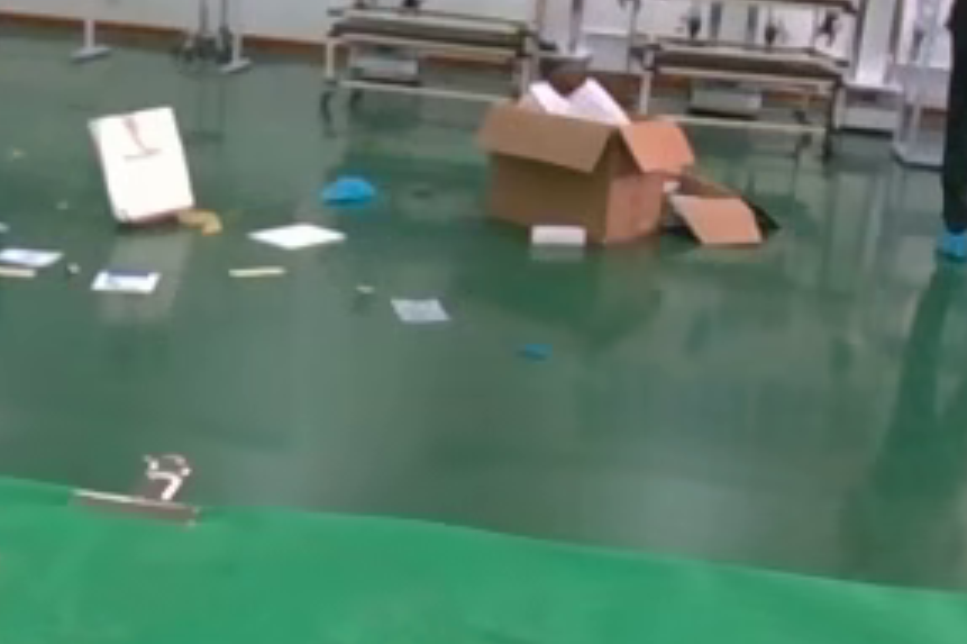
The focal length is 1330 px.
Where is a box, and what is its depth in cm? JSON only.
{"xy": [564, 173], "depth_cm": 426.9}
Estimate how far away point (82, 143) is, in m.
4.912
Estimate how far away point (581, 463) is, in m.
2.831
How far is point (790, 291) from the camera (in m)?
4.095
